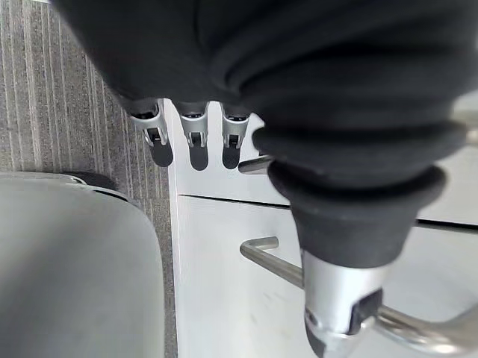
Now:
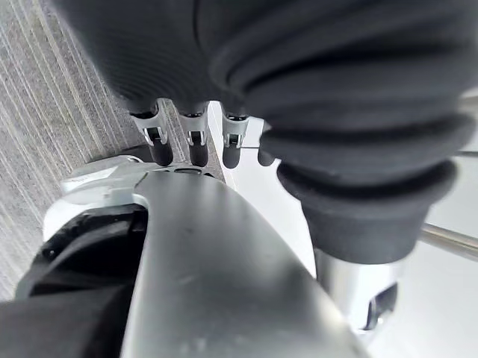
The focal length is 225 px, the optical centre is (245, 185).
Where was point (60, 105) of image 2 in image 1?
[9, 109]
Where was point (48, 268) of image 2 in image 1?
out of view
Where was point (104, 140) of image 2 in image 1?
[45, 156]
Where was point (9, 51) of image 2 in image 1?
out of view
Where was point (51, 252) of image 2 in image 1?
out of view
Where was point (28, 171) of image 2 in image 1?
out of view
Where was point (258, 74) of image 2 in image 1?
on the gripper
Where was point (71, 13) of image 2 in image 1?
on the gripper
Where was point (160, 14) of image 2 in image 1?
on the gripper
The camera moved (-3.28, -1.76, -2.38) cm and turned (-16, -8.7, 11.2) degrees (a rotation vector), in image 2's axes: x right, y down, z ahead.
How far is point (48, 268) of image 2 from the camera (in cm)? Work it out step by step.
In image 1: out of view, so can't triangulate
Estimated depth: about 6.9 cm
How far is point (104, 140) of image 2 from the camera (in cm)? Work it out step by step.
In image 1: (45, 156)
Lens distortion: small
With the camera's turn undone = (45, 156) rotated by (16, 8.7, -11.2) degrees = (84, 131)
Disparity in x = 84 - 104 = -20 px
Pixels from centre = 84 - 245 = -161 px
Depth = (focal length * move right - pixels from centre * move ahead) / disparity = (225 * (-3.28) - (-161) * (-2.38)) / (-20) = (-738 - 383.18) / (-20) = -1121.18 / (-20) = 56.1 cm
